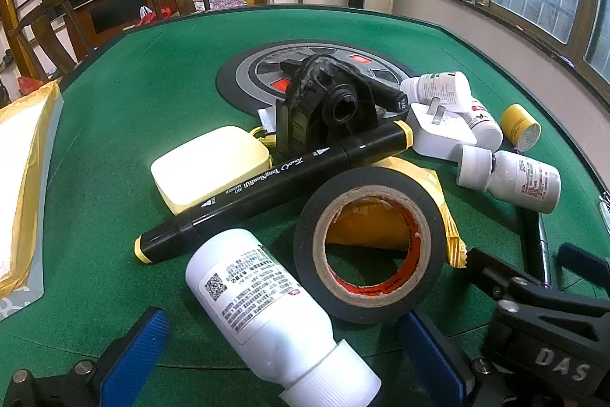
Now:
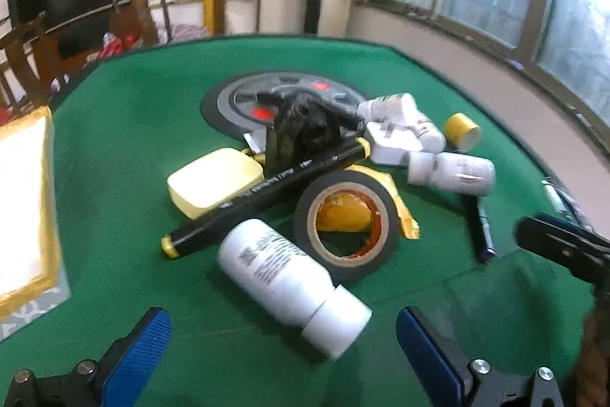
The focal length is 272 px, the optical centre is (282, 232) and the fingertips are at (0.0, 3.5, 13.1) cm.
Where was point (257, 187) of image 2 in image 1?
[251, 181]
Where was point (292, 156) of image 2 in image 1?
[306, 140]
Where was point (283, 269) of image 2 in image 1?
[260, 313]
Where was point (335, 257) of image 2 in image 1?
[347, 292]
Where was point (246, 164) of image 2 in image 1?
[250, 147]
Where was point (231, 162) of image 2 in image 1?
[233, 144]
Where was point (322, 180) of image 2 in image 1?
[342, 179]
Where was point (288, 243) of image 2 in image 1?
[276, 272]
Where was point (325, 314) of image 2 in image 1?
[317, 379]
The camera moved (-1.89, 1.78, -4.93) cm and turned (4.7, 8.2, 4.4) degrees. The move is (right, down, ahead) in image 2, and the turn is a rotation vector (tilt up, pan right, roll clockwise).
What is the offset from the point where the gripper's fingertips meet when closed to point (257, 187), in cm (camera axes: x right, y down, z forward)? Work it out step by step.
In image 1: (251, 181)
Lens distortion: small
With the camera's turn undone = (251, 181) rotated by (-4.7, -8.2, -4.4) degrees = (208, 207)
Disparity in x = 208 - 257 = -49 px
Pixels from centre = 208 - 282 = -74 px
Depth = (focal length * move right - pixels from centre * move ahead) / disparity = (272 * (-1.89) - (-74) * (-4.93)) / (-49) = (-514.08 - 364.82) / (-49) = -878.9 / (-49) = 17.9 cm
Right of the camera = (x - centre x) * depth / focal length = (257 - 282) * 17.9 / 272 = -1.6 cm
Down from the camera = (y - centre y) * depth / focal length = (187 - 232) * 17.9 / 272 = -3.0 cm
Offset = (right, down, depth) - fingertips = (-1.6, -3.0, 17.9) - (0.0, 3.5, 13.1) = (-1.6, -6.5, 4.8) cm
Between the fingers? no
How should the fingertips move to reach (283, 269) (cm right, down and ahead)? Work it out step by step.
In image 1: (260, 313)
Lens distortion: small
With the camera's turn undone = (260, 313) rotated by (-4.7, -8.2, -4.4) degrees = (226, 343)
Disparity in y = 343 - 269 = 74 px
Pixels from centre = 343 - 232 = 111 px
Depth = (focal length * move down - pixels from centre * move ahead) / disparity = (272 * 1.78 - 111 * (-4.93)) / 74 = (484.16 - (-547.23)) / 74 = 1031.39 / 74 = 13.9 cm
Right of the camera = (x - centre x) * depth / focal length = (283 - 282) * 13.9 / 272 = 0.1 cm
Down from the camera = (y - centre y) * depth / focal length = (269 - 232) * 13.9 / 272 = 1.9 cm
Offset = (right, down, depth) - fingertips = (0.1, 1.9, 13.9) - (0.0, 3.5, 13.1) = (0.1, -1.6, 0.8) cm
Between the fingers? maybe
